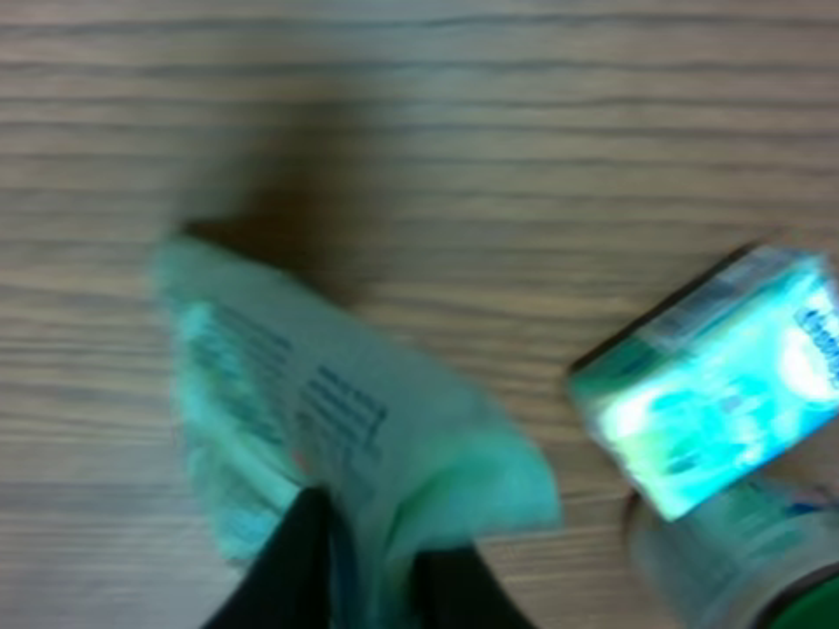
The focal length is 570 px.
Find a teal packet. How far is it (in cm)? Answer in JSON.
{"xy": [729, 374], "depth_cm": 15.7}
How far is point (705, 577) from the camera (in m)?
0.164
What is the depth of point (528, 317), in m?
0.177
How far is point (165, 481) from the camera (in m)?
0.183
